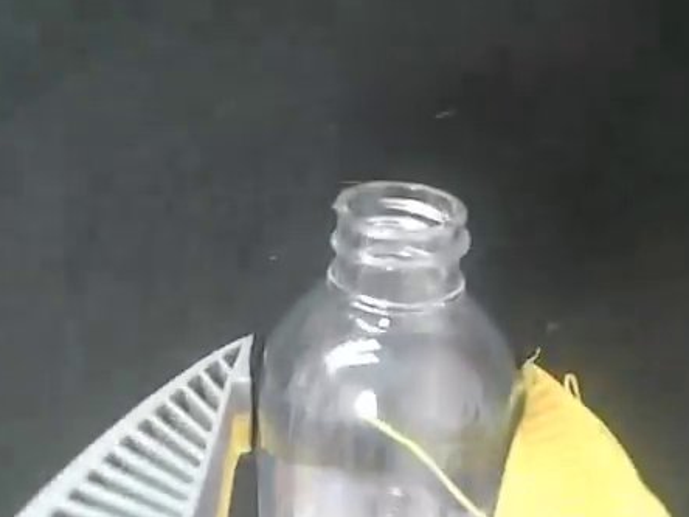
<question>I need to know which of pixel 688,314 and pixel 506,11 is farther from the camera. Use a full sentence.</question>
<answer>Checking pixel 688,314 against pixel 506,11, the farther from the camera turns out to be pixel 688,314.</answer>
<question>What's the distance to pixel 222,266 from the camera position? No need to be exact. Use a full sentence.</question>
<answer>Pixel 222,266 lies at roughly 160 millimeters from the camera.</answer>
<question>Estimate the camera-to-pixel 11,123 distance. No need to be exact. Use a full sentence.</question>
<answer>The camera is separated from pixel 11,123 by 150 millimeters.</answer>
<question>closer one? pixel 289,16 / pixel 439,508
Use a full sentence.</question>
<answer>Of pixel 439,508 and pixel 289,16, the one nearer the lens is pixel 439,508.</answer>
